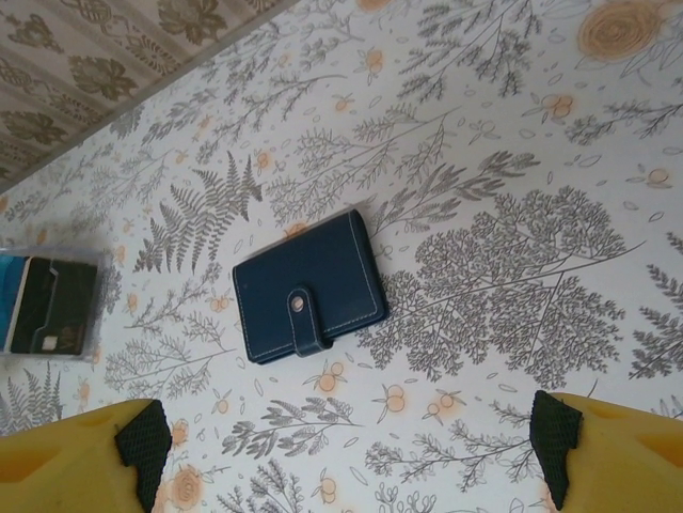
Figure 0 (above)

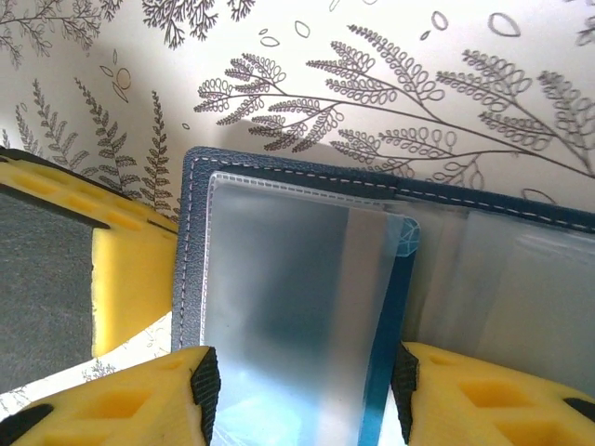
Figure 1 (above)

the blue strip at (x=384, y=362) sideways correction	Right 1.9 cm
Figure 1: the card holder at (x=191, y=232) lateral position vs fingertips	Left 3.2 cm
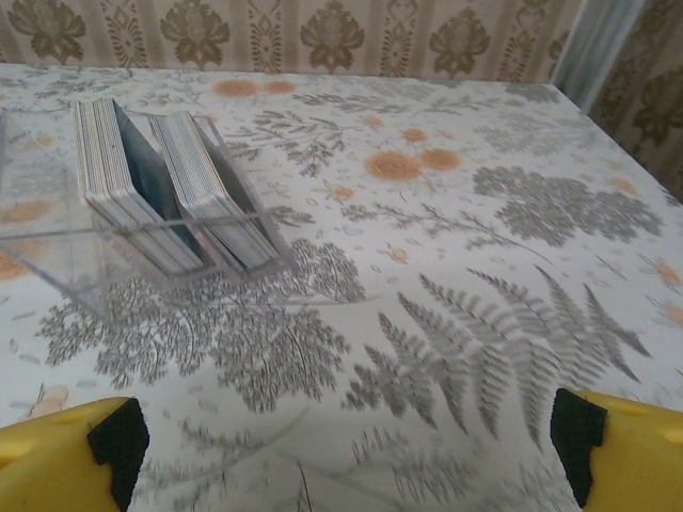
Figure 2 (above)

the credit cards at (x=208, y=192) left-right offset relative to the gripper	Left 6.0 cm
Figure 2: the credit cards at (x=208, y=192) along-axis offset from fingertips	10.7 cm
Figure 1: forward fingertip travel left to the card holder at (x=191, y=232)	2.2 cm
